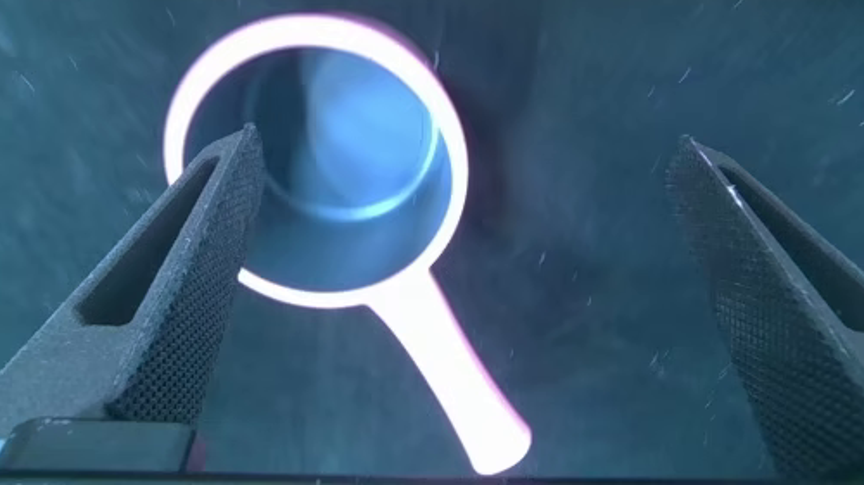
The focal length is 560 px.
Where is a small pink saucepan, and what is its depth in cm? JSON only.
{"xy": [351, 113], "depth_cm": 21.0}
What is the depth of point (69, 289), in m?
0.242
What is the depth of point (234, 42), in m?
0.148
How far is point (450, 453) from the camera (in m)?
0.267
